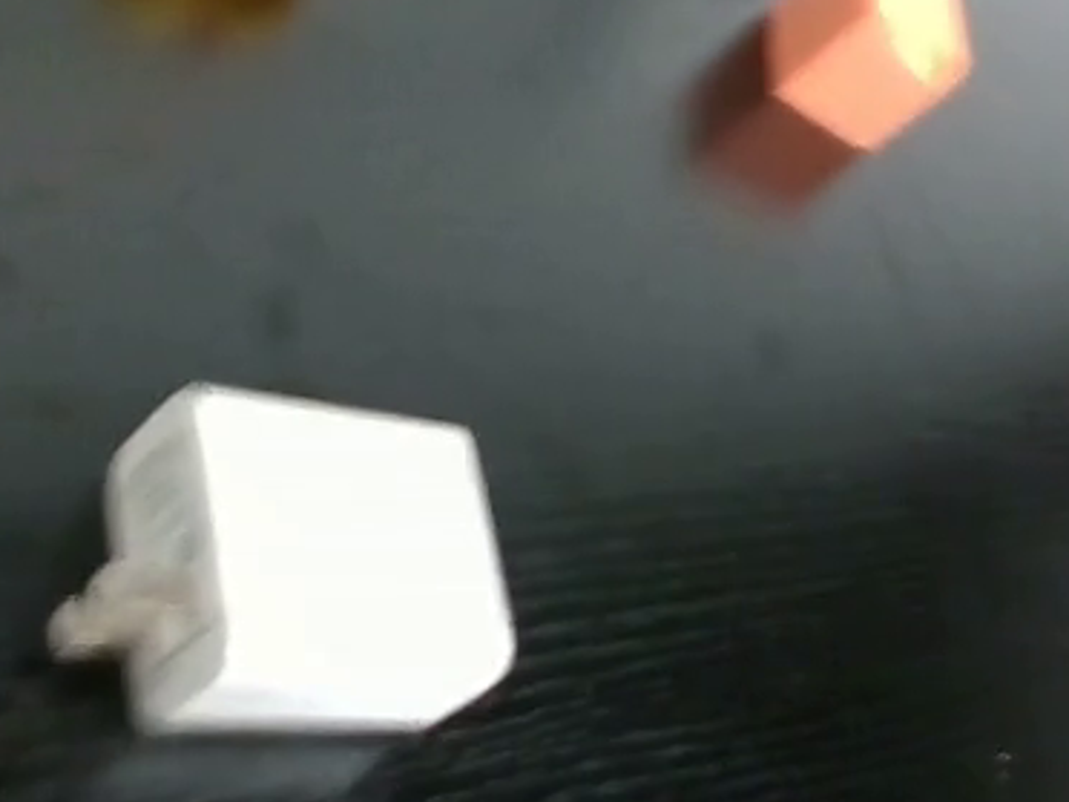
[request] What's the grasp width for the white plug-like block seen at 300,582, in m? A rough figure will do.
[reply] 0.06 m
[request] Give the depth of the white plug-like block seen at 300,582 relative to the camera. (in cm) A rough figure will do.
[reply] 25 cm
